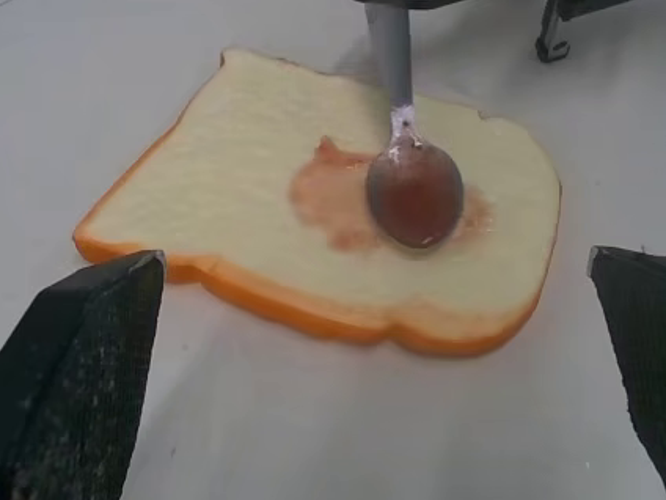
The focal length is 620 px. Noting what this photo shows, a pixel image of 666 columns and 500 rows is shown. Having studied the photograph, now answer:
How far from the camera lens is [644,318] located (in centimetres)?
8.5

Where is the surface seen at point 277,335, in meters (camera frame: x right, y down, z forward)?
(-0.016, 0.024, 0.175)

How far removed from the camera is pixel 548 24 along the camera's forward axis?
0.810 feet

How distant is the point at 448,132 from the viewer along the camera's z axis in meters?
0.215

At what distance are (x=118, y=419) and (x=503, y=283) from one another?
11.9cm

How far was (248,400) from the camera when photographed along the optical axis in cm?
16.3

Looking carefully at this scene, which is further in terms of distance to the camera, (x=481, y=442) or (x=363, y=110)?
(x=363, y=110)

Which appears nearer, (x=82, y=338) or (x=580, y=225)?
(x=82, y=338)

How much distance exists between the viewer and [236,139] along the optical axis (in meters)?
0.216

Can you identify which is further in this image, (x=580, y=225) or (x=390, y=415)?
(x=580, y=225)

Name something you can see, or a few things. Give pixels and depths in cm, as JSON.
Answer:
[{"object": "spoon", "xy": [410, 169], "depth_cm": 17.6}]

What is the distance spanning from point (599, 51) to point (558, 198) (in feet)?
0.363

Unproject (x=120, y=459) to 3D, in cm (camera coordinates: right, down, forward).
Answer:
(-2.8, 2.8, 8.2)

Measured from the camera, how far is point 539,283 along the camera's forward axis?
0.175 m

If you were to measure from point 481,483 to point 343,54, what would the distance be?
0.607 ft

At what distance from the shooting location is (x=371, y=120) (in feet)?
0.726

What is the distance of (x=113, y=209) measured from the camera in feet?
0.636
